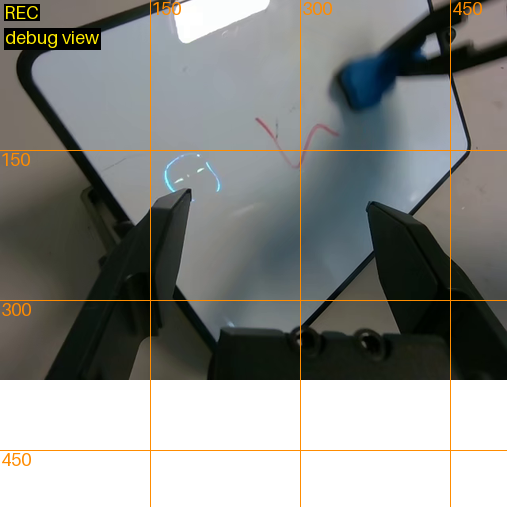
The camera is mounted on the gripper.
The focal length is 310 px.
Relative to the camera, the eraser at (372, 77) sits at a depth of 223 mm.
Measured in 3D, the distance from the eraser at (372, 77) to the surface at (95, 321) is 226 mm.
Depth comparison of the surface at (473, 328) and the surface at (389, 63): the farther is the surface at (389, 63).
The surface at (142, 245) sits 85 mm from the camera.
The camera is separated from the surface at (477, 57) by 188 mm.
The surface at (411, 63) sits 217 mm from the camera.
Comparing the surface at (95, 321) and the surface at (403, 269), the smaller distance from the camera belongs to the surface at (95, 321).
